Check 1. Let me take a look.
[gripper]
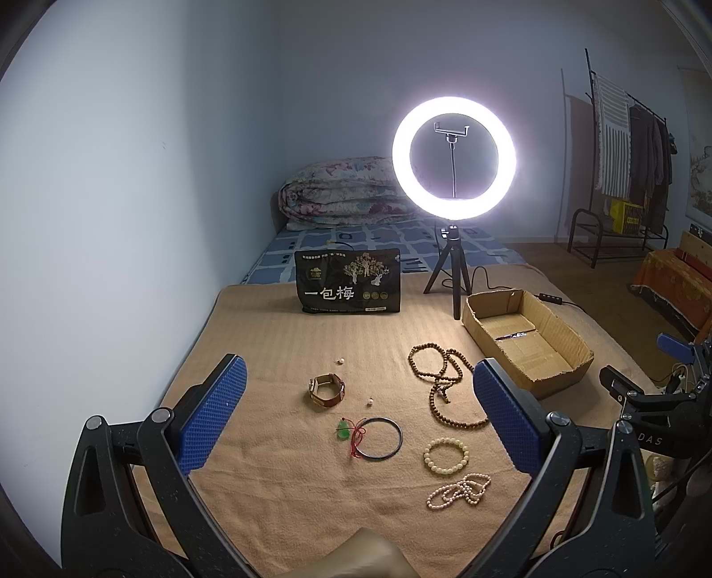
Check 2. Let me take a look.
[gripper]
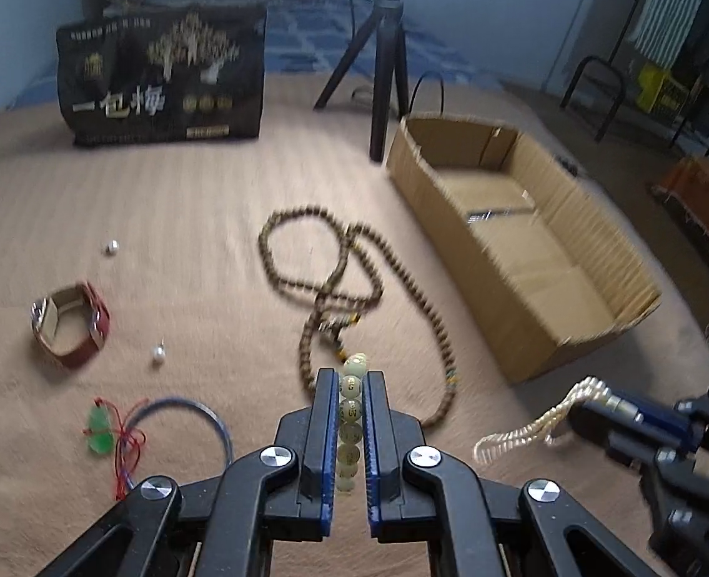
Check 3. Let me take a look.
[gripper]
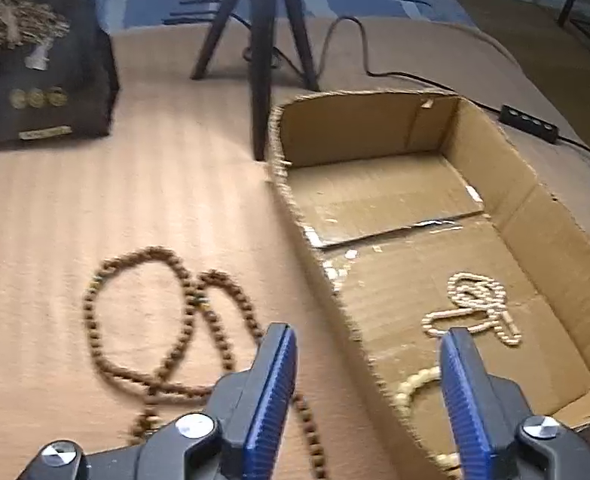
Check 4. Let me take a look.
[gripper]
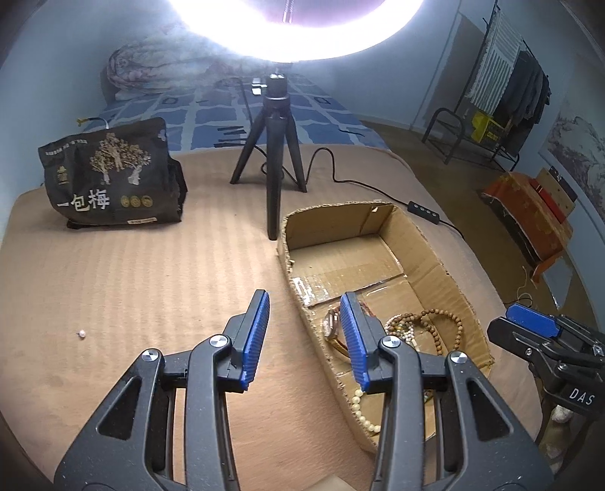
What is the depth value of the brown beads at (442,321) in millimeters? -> Around 239 millimetres.
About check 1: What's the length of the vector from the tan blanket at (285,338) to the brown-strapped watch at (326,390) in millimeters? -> Around 173 millimetres.
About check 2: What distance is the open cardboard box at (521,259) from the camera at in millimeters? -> Around 338 millimetres.
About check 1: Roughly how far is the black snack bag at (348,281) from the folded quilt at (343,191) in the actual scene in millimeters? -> Around 770 millimetres.
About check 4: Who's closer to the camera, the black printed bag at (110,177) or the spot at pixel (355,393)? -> The spot at pixel (355,393).
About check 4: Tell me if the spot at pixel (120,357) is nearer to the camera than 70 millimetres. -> No.
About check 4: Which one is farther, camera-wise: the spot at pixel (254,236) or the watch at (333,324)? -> The spot at pixel (254,236).
